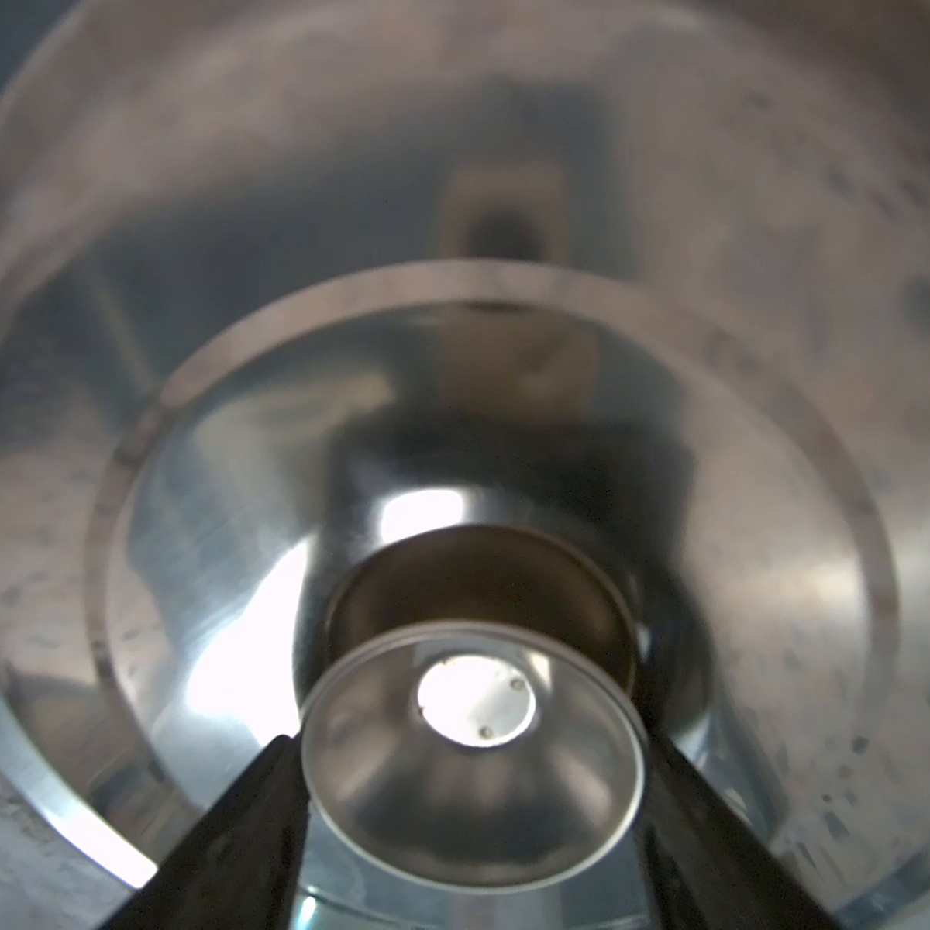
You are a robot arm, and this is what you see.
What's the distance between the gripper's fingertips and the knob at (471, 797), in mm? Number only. 7
